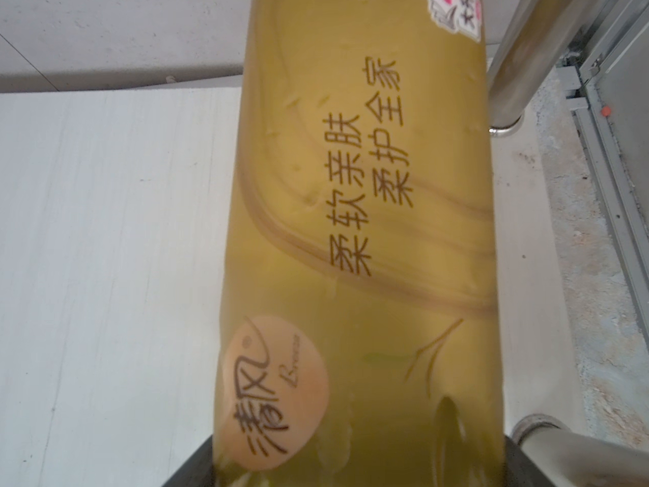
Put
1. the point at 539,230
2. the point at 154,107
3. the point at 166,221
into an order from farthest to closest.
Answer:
1. the point at 154,107
2. the point at 166,221
3. the point at 539,230

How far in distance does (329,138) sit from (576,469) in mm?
126

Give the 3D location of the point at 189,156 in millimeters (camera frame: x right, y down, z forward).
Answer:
(-72, -44, 195)

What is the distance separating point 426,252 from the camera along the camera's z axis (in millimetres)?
80

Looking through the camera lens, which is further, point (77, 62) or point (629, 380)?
point (77, 62)

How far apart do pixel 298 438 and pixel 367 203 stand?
52 millimetres

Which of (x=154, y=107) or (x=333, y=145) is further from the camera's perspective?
(x=154, y=107)

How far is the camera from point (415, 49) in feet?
0.30

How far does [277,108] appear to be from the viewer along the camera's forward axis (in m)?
0.09

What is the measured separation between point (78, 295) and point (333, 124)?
16.0 cm

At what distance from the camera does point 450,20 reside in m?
0.09

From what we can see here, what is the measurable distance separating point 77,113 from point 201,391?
16.3 cm

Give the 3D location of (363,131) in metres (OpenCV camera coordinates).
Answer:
(0.010, -0.027, 0.088)

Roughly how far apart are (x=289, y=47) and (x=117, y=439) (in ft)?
0.54

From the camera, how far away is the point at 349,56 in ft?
0.31

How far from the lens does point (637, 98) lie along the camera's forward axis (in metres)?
0.25

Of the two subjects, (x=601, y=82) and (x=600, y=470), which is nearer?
(x=600, y=470)

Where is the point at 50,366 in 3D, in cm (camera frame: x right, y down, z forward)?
(-12.5, 5.3, 17.0)

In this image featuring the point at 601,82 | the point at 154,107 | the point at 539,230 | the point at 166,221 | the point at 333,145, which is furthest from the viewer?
the point at 601,82

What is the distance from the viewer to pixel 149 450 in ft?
0.51

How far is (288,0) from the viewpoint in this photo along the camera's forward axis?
0.10 meters

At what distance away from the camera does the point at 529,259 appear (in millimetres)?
159

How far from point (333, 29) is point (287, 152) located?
3.7 centimetres
